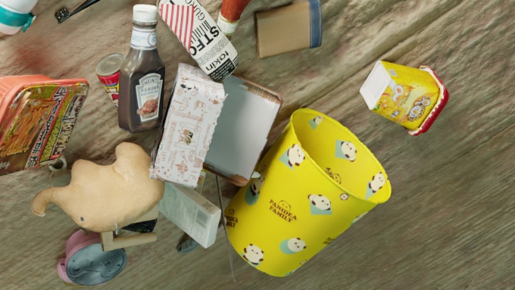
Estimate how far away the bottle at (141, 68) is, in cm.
107.5
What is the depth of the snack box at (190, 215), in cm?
127.0
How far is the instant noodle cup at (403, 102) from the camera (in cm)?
130.7
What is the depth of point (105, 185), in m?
1.131
